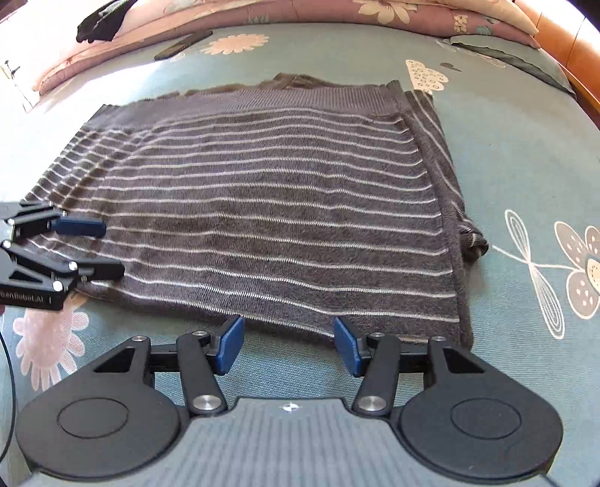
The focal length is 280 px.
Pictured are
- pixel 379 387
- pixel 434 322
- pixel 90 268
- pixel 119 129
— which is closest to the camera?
pixel 379 387

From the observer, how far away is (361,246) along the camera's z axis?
7.29 inches

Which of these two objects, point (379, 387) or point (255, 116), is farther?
point (255, 116)

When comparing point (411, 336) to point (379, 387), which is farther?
point (411, 336)

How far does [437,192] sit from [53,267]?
289mm

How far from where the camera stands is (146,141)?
281mm

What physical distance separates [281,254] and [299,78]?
0.837ft

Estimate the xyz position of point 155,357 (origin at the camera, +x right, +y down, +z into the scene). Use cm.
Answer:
(-4.7, 3.5, 8.5)

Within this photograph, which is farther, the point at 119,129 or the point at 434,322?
the point at 119,129

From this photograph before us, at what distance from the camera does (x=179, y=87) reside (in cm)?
36.9

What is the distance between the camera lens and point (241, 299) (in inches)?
7.07

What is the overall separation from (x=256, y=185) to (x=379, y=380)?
184 mm

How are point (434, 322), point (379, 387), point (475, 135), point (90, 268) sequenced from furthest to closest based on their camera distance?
point (475, 135) → point (90, 268) → point (434, 322) → point (379, 387)

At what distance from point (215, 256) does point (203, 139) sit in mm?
142

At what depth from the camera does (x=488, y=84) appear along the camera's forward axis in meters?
0.33

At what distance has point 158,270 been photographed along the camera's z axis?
7.87 inches

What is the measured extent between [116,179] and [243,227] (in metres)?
0.18

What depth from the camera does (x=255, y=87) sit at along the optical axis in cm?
31.5

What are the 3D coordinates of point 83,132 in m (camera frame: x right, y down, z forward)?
(-0.323, -0.196, 0.311)

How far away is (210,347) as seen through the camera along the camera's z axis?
9.3 cm

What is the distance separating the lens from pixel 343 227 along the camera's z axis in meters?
0.19

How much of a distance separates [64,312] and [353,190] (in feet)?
0.94

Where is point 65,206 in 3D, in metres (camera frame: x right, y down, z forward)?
(-0.271, -0.062, 0.249)
